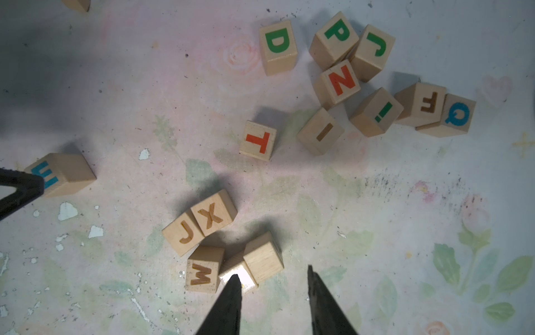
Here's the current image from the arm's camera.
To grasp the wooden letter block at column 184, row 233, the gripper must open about 3.1 centimetres.
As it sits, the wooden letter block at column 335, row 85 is 2.9 centimetres tall.
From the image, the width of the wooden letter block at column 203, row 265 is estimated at 3.0 centimetres.
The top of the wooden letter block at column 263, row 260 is 3.0 centimetres above the table.
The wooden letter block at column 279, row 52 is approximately 3.2 centimetres in width.
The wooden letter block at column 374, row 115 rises 3.0 centimetres from the table.
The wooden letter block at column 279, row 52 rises 3.0 centimetres from the table.
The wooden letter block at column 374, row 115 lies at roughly 17.6 centimetres from the camera.
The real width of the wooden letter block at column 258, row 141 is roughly 2.8 centimetres.
